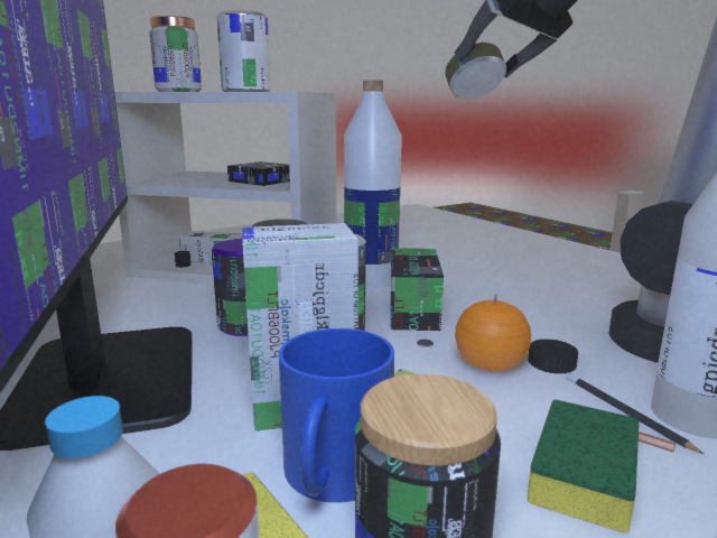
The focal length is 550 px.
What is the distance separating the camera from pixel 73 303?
519mm

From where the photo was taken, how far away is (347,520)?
1.266 feet

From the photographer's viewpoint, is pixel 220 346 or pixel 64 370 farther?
pixel 220 346

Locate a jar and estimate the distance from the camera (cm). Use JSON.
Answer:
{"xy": [426, 460], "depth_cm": 29.8}

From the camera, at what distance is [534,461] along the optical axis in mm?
397

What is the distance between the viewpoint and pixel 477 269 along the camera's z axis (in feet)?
3.145

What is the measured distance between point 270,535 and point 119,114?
2.384 feet

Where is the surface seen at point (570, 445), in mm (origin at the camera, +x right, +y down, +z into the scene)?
(161, 134, 415)

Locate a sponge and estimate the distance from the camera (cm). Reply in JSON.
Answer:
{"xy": [586, 465], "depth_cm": 39.3}

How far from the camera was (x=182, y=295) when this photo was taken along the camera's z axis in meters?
0.829

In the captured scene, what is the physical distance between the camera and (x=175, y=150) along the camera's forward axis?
3.273 ft

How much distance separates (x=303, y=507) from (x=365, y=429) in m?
0.118

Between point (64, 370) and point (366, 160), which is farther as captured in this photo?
point (366, 160)

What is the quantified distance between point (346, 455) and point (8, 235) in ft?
0.841

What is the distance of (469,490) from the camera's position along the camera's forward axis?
30.5cm

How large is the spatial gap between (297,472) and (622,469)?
0.234 metres

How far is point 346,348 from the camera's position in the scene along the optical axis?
45.8cm

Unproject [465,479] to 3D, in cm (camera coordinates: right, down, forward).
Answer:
(5.9, 11.6, 30.1)

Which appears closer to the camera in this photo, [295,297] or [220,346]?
[295,297]

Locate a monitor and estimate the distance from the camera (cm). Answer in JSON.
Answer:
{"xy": [65, 226], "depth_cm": 43.5}
